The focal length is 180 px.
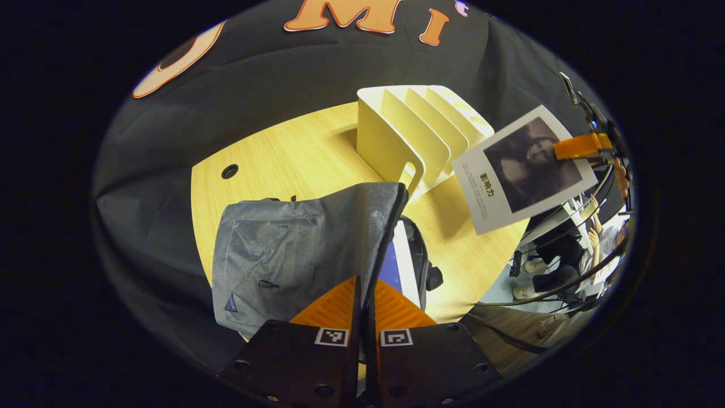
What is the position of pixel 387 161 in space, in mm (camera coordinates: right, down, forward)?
(55, -110, 370)

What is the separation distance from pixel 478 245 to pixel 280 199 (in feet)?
1.551

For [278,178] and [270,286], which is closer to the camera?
[270,286]

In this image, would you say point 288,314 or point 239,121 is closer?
point 288,314

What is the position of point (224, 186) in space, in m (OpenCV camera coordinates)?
(-0.358, -0.062, 0.374)

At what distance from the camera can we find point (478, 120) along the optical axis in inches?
15.25

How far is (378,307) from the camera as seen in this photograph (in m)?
0.093

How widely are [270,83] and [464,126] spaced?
1.833 feet

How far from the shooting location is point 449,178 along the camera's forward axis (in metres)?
0.461

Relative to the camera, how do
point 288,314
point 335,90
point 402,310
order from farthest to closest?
point 335,90
point 288,314
point 402,310

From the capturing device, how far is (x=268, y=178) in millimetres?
397

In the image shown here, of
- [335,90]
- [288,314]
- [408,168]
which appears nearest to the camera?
[288,314]

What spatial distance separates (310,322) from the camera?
74 mm

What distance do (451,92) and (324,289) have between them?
2.305 ft

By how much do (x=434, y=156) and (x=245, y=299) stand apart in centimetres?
48.0

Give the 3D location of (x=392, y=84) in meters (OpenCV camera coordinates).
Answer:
(0.123, -0.554, 0.553)

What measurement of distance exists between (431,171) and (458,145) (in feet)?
0.352

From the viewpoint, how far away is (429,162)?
0.375 metres

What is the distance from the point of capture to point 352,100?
0.583 meters

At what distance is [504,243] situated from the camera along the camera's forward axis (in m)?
0.365

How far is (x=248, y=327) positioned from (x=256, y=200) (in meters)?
0.282

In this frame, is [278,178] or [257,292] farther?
[278,178]

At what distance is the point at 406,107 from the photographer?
332mm
